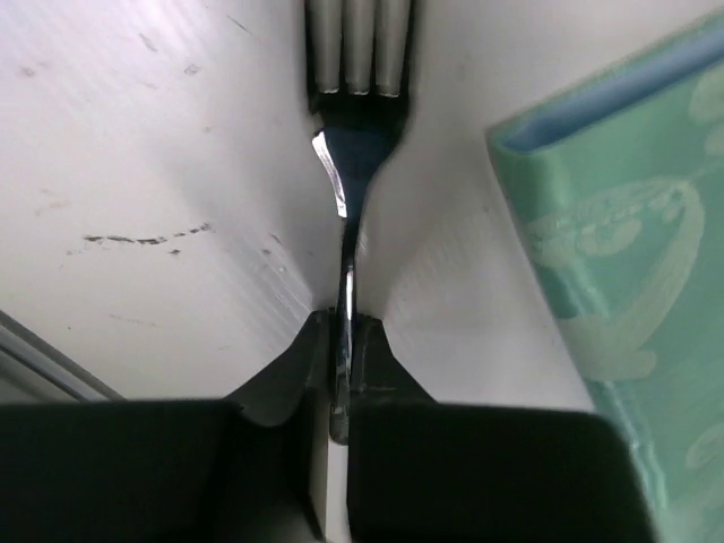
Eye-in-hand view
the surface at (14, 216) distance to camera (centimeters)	13
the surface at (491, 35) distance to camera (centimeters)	9
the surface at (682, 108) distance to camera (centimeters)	9
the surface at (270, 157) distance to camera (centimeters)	11
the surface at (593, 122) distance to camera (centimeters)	10
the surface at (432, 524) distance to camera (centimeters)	3
